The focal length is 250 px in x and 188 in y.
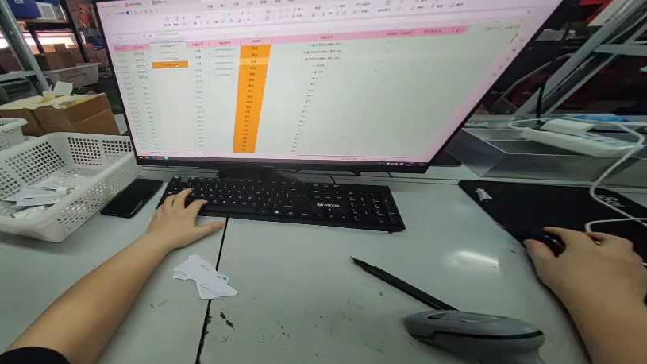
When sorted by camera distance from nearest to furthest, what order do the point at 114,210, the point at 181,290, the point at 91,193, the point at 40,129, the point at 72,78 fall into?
the point at 181,290 < the point at 91,193 < the point at 114,210 < the point at 40,129 < the point at 72,78

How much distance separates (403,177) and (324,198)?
0.291 meters

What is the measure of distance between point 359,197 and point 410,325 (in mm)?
288

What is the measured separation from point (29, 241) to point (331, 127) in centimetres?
59.9

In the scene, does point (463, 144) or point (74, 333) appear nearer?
point (74, 333)

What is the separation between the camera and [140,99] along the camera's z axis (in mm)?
370

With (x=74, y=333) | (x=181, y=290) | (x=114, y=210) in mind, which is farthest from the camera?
(x=114, y=210)

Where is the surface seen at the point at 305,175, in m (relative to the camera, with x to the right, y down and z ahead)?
(-0.041, -0.022, 0.673)

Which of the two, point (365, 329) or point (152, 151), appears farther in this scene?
point (152, 151)

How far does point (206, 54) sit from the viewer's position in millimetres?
362

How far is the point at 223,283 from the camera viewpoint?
0.319m

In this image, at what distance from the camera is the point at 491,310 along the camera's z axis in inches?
16.22

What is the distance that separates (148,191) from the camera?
0.467 m

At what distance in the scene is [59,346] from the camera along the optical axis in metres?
0.122

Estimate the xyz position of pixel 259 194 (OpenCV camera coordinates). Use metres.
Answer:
(-0.115, 0.029, 0.515)

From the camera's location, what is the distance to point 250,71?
39.6cm

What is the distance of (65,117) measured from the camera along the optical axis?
47.5cm

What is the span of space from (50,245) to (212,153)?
382 mm

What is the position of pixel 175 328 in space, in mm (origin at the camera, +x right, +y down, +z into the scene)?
(-154, 230, 237)

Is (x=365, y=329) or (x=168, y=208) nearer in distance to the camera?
(x=365, y=329)

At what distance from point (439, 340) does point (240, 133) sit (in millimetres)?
441

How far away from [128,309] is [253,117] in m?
0.429

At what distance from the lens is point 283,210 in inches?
19.42
